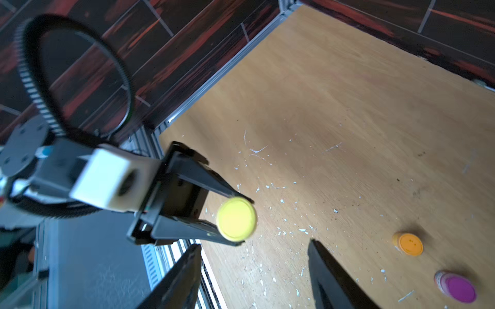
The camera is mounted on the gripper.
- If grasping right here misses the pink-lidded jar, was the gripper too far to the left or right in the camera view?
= left
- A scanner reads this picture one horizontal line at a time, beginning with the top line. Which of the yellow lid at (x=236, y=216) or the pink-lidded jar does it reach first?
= the yellow lid
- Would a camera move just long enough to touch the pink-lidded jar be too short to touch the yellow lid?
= no
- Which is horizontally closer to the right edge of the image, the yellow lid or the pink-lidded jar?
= the pink-lidded jar
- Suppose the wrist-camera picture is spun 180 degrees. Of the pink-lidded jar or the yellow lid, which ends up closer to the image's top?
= the pink-lidded jar
